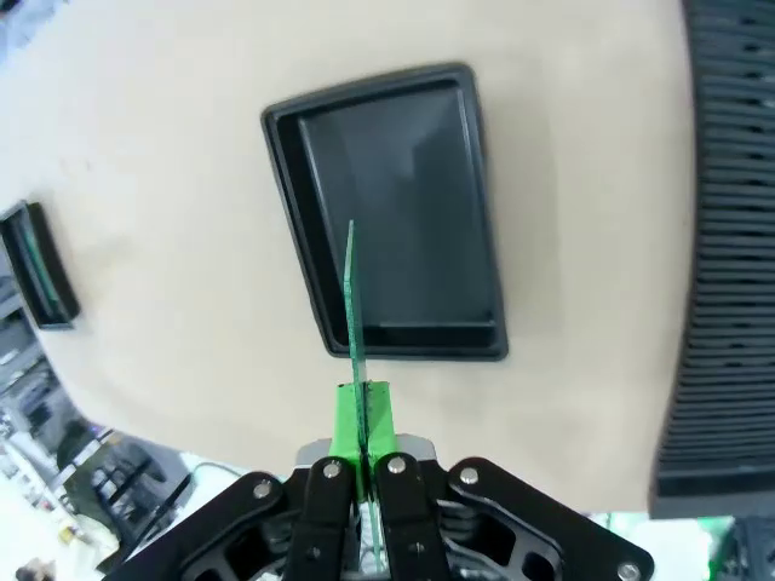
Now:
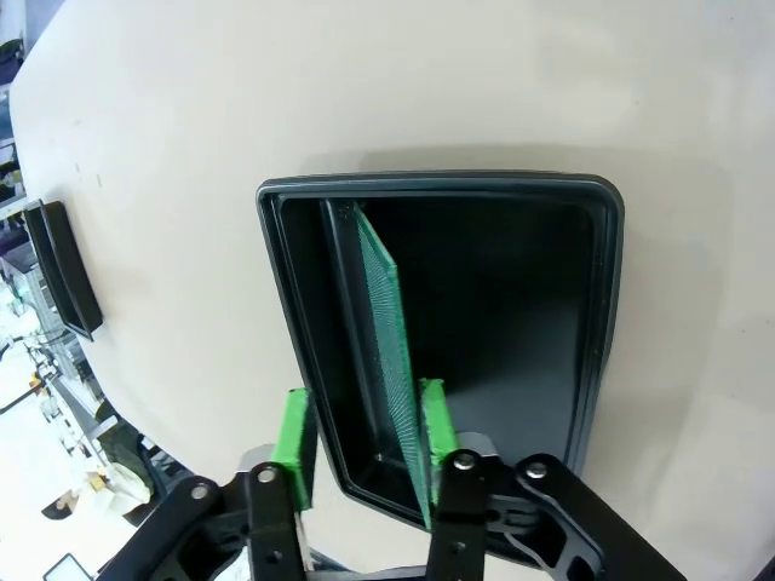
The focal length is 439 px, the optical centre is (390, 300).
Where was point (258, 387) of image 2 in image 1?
[244, 304]
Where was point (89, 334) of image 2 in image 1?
[68, 324]
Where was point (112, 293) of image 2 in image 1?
[93, 274]
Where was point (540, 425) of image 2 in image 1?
[464, 246]
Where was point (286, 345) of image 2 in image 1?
[269, 250]
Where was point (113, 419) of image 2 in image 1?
[71, 467]
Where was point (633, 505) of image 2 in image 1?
[548, 300]
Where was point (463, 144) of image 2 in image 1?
[385, 72]
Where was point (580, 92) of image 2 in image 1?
[447, 32]
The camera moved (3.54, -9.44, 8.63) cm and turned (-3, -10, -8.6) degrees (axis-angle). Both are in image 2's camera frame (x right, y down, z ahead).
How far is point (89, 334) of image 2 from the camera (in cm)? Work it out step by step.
Match in image 1: (68, 324)
Lens distortion: too large to triangulate
Estimated depth ≈ 44.2 cm
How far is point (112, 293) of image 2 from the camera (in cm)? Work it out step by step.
Match in image 1: (93, 274)
Lens distortion: too large to triangulate
Estimated depth ≈ 40.7 cm
